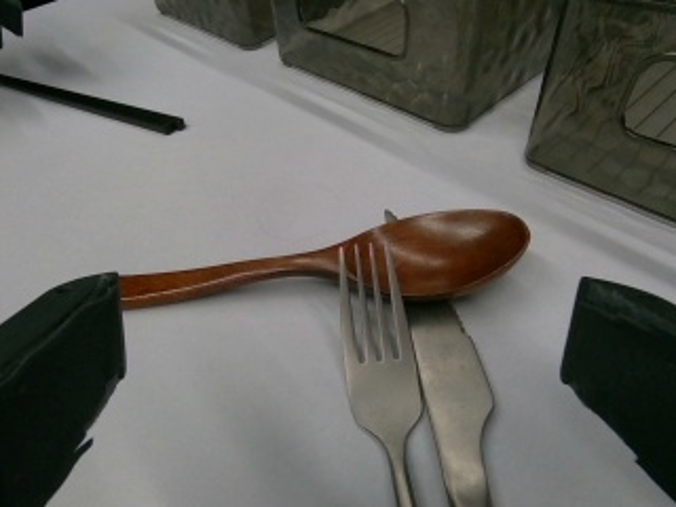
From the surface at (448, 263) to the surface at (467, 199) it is 2.2 inches.
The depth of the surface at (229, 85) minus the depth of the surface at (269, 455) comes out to 6.5 inches.
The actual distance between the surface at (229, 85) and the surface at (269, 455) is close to 9.7 inches.
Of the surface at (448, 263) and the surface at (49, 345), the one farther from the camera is the surface at (448, 263).
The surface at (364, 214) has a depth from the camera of 8.3 inches.
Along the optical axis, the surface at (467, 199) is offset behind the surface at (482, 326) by 1.7 inches.
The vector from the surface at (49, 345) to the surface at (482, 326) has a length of 5.5 inches.
